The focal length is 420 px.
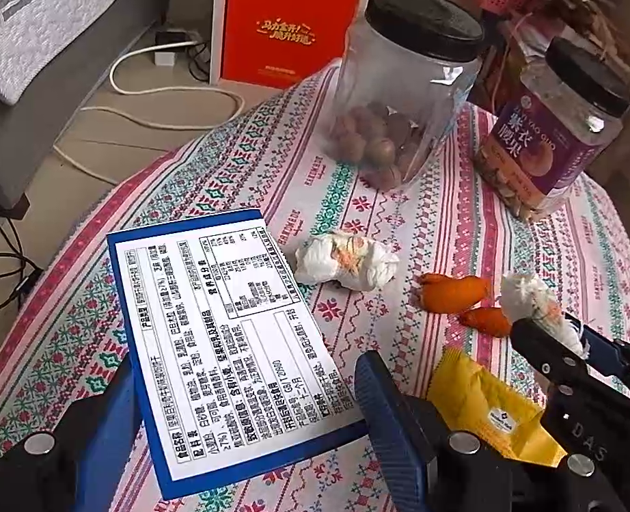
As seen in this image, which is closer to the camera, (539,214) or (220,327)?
(220,327)

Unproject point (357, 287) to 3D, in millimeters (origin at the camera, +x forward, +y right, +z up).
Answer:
(289, 29, -21)

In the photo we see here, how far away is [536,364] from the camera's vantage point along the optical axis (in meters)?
0.19

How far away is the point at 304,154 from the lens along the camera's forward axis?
387 mm

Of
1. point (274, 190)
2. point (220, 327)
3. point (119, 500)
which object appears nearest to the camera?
point (220, 327)

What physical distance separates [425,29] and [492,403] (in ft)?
0.86

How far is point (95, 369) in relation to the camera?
227 mm

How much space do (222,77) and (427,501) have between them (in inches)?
37.10

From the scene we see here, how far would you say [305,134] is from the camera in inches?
15.80

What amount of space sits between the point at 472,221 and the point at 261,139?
214 mm

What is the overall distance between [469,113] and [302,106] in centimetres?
20.9

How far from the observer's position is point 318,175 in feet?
1.23

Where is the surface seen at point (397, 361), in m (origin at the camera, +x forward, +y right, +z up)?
(0.278, 0.057, -0.072)

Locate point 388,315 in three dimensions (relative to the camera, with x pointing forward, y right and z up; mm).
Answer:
(297, 53, -42)

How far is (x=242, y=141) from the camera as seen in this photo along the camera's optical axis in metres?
0.39

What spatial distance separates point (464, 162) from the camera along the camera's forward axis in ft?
1.37

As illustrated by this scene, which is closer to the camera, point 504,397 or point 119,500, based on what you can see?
point 119,500

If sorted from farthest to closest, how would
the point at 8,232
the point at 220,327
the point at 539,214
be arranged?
the point at 8,232 → the point at 539,214 → the point at 220,327

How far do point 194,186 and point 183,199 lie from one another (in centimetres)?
1.8

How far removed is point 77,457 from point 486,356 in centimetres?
29.6

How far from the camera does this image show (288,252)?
313mm

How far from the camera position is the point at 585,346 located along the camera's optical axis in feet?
0.67
